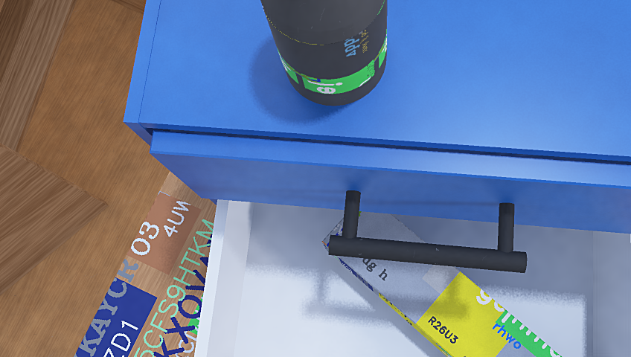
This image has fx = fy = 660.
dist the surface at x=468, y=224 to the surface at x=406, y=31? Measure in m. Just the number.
0.23

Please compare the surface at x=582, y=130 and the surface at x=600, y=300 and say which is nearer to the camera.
surface at x=582, y=130

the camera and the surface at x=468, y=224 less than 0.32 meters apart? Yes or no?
No.

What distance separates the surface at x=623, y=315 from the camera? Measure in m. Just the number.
0.42

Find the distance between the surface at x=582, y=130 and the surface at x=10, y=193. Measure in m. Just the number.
1.07

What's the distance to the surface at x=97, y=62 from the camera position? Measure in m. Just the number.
1.54

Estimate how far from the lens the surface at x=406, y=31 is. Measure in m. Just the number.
0.32

